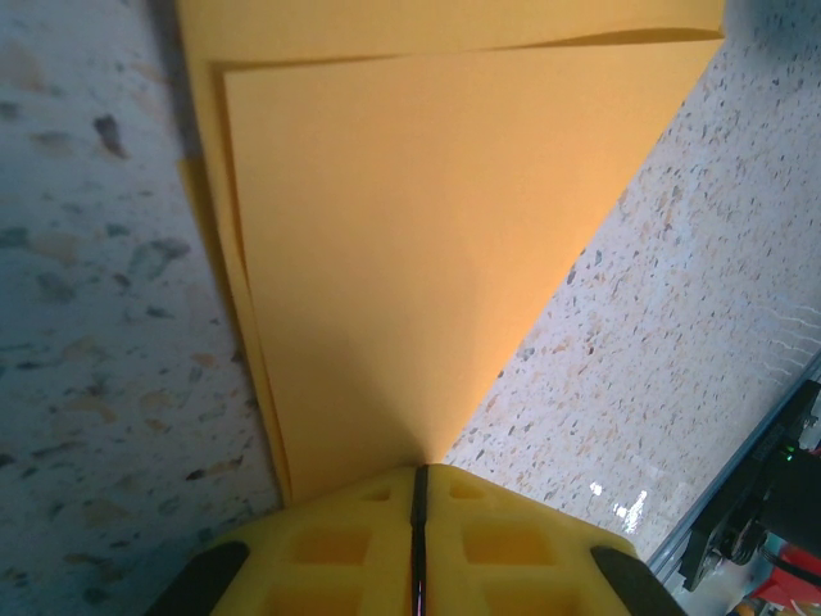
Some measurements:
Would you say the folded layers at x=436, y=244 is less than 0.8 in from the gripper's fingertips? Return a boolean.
false
